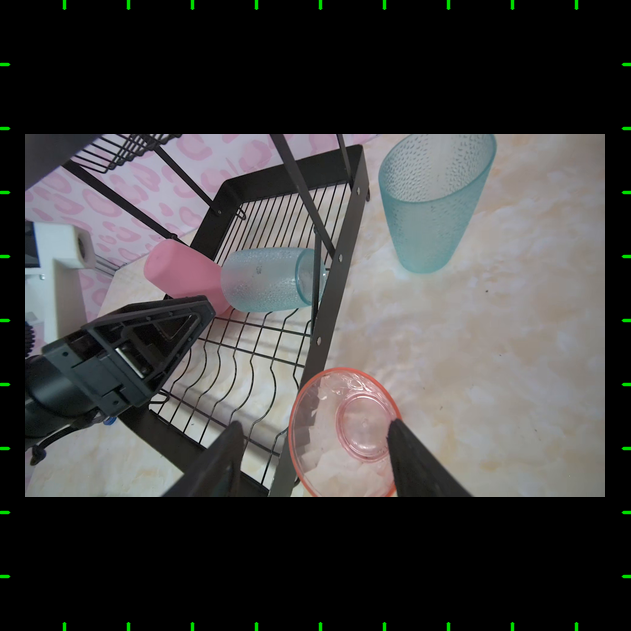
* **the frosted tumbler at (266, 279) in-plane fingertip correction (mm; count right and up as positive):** -47, 23
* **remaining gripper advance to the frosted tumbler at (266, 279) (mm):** 149
